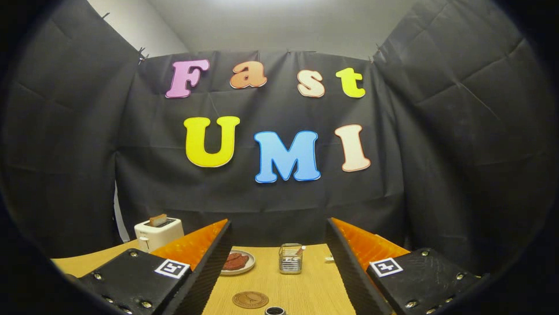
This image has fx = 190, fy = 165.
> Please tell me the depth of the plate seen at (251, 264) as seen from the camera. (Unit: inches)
21.4 inches
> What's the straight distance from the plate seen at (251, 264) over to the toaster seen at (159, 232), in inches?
13.3 inches
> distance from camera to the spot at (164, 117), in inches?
40.2 inches
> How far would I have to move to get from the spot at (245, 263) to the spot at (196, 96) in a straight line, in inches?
42.3 inches
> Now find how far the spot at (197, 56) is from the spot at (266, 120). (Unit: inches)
34.1 inches
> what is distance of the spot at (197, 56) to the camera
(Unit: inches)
45.2 inches
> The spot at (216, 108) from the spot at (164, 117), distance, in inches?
14.2 inches
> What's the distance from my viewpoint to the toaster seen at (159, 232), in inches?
19.9 inches
